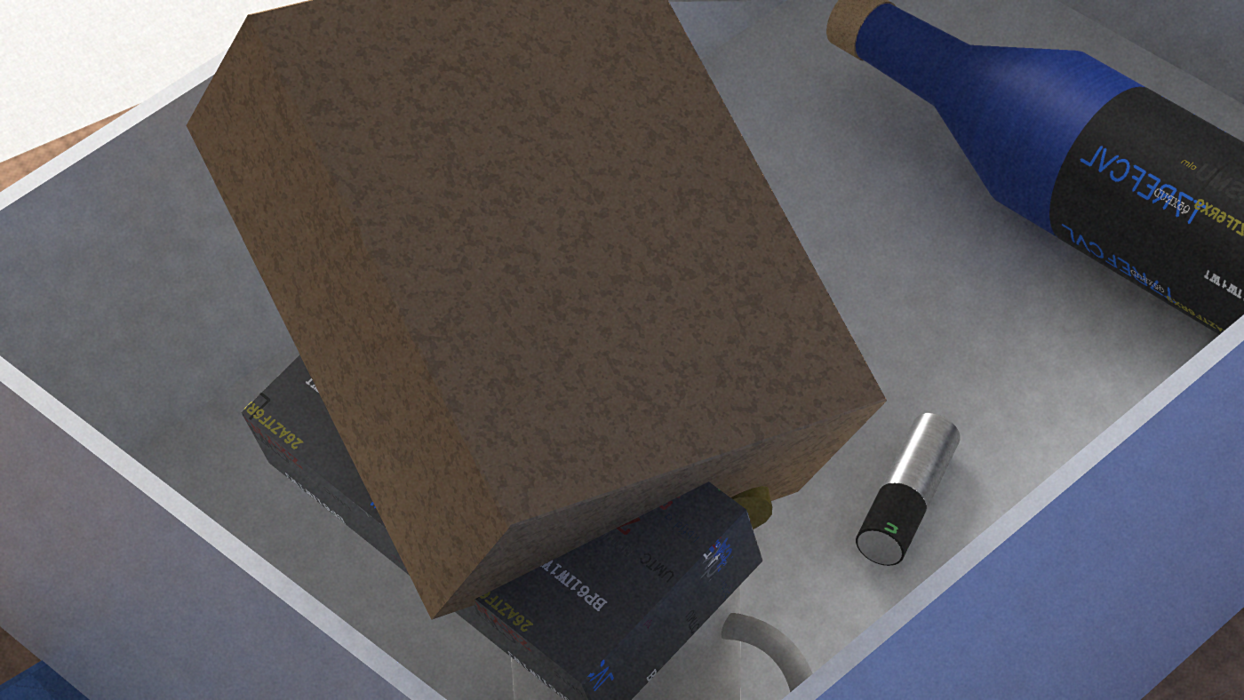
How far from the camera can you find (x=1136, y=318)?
1.568 metres

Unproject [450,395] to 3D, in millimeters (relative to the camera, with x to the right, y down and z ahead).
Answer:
(-58, 16, 1228)

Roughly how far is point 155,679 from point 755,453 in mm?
258

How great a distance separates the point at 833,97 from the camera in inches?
66.03

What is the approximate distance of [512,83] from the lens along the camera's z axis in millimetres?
1301

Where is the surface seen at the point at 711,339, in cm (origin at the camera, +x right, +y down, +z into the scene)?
(3.2, -0.4, 128.1)

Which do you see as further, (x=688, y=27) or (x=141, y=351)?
(x=688, y=27)

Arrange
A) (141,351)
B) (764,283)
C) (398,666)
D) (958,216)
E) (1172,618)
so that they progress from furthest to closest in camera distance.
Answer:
(958,216)
(141,351)
(1172,618)
(764,283)
(398,666)

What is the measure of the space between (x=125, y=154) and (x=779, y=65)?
38.3cm

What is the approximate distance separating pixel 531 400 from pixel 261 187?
136 millimetres

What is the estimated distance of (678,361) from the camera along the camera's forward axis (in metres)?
1.271

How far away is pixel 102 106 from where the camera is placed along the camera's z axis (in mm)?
2821

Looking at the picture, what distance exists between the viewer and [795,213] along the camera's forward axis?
63.85 inches

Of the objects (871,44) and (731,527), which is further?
(871,44)

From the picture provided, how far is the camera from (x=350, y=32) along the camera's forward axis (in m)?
1.283

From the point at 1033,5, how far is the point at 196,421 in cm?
46.0

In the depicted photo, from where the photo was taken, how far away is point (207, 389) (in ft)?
5.065
